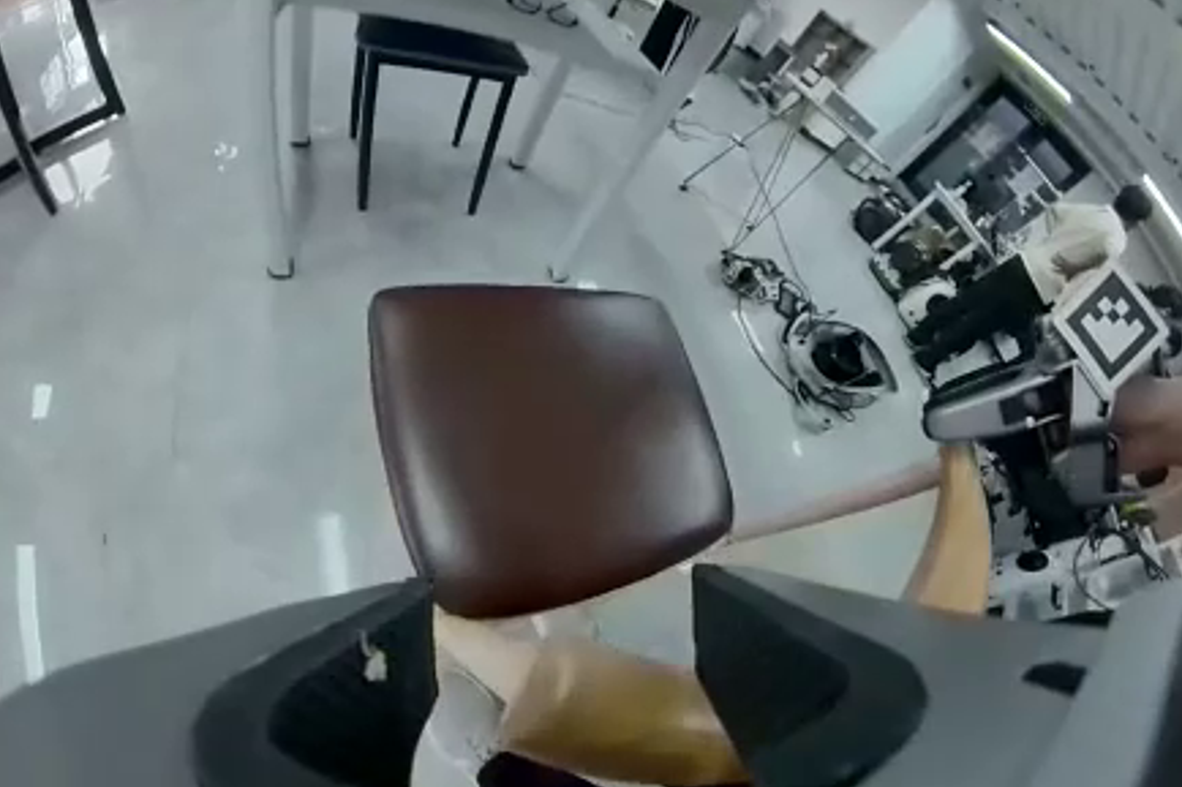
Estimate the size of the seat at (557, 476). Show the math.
Actual span ≈ 32.4 cm
Edges: (510, 288), (587, 597)
Span in the image = √((587 - 510)² + (597 - 288)²) = 318 px
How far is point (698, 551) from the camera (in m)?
0.41
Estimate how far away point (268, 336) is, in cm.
72.6
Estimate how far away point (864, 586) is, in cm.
105.5
